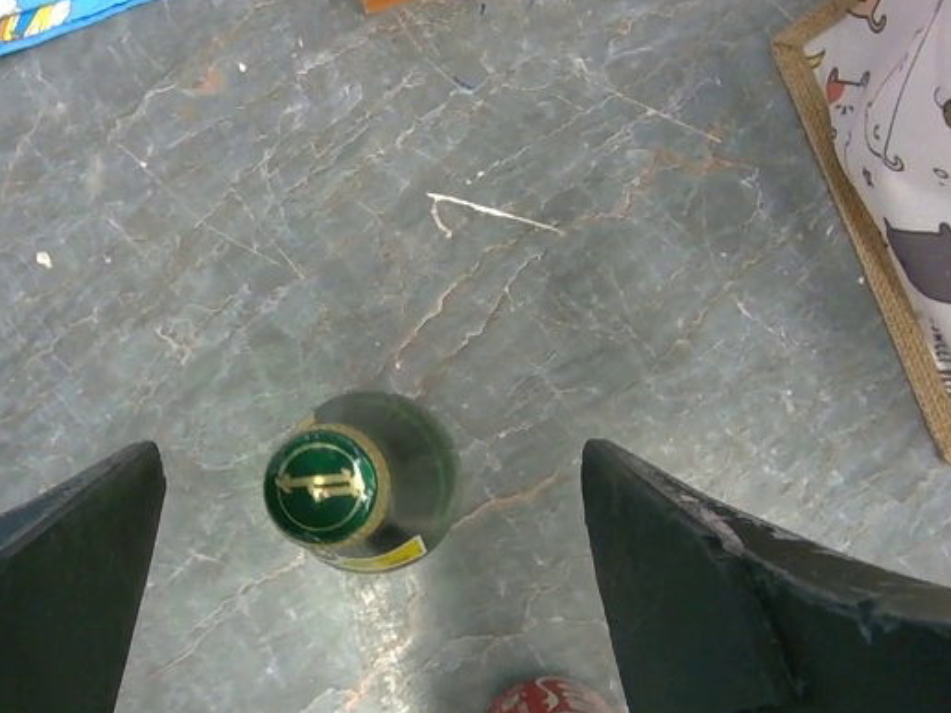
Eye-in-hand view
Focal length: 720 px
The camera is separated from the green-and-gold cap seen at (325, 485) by 15.4cm.
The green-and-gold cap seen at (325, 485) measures 2.6cm across.
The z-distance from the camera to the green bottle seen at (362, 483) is 15.4cm.
